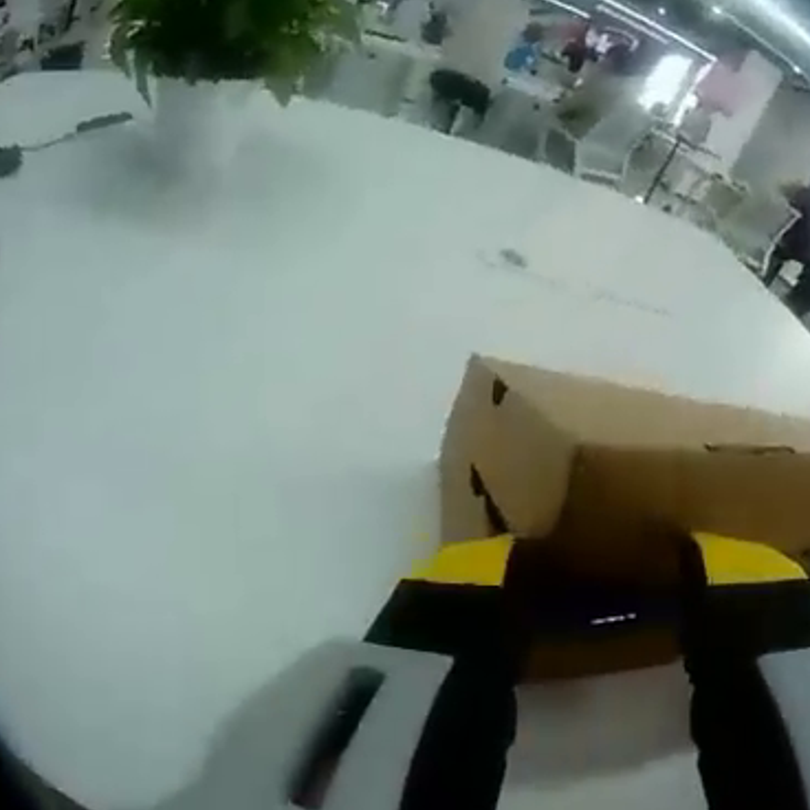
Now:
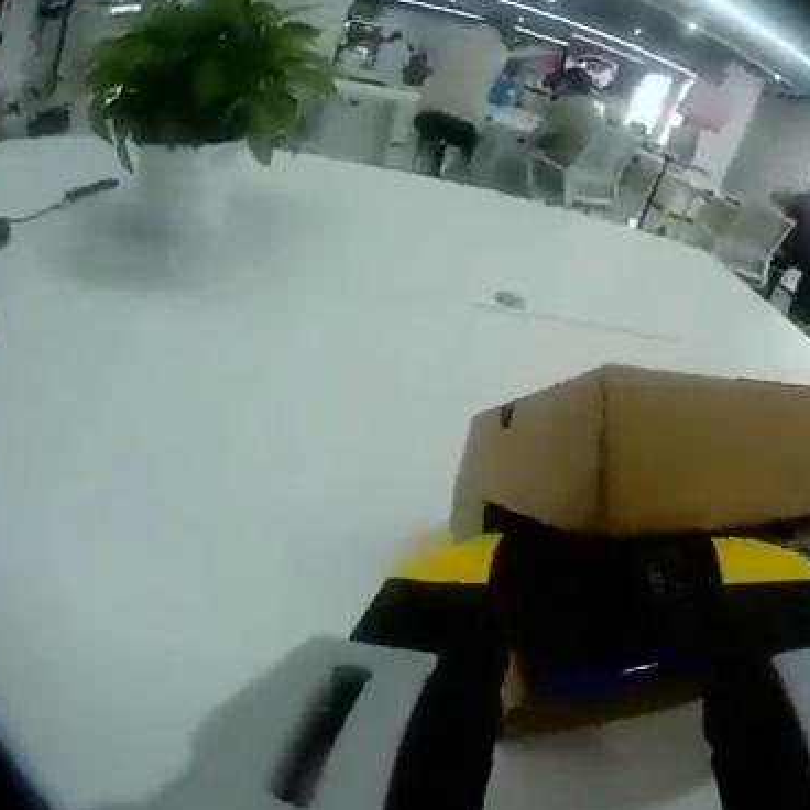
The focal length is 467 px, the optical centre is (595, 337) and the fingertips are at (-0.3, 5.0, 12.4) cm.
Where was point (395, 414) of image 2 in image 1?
[393, 358]
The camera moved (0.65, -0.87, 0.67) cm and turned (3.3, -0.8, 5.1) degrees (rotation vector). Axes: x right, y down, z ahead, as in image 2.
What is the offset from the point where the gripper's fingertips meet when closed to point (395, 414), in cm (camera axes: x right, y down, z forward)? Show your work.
Same point in image 1: (393, 358)
Lens distortion: too large to triangulate
Depth by eye ≈ 34.2 cm
Right of the camera ≈ -15.9 cm
Down from the camera ≈ 6.1 cm
From the fingertips = (right, down, depth) − fingertips = (-15.9, 6.1, 34.2) − (-0.3, 5.0, 12.4) = (-15.6, 1.1, 21.8) cm
Between the fingers? no
